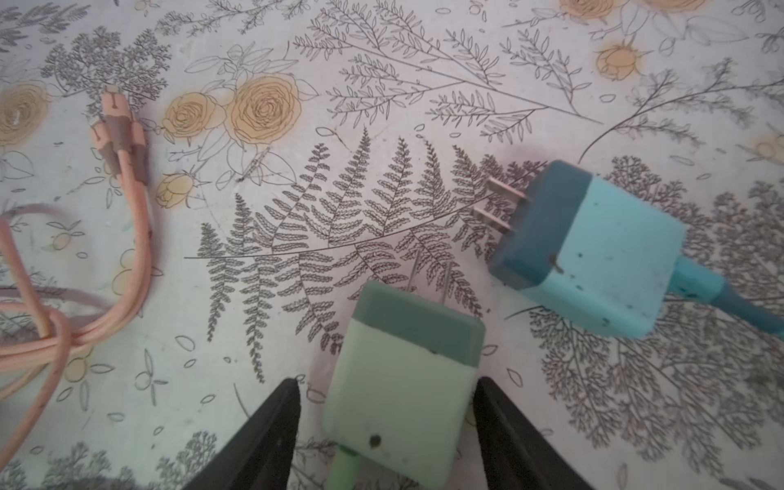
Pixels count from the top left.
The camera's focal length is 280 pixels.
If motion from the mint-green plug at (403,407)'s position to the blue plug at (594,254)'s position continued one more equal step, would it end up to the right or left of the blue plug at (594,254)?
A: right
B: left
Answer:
A
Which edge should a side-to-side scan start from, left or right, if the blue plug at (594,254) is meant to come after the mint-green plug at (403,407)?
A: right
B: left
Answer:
B
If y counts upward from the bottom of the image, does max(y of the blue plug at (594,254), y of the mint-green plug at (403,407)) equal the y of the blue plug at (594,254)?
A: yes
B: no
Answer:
A
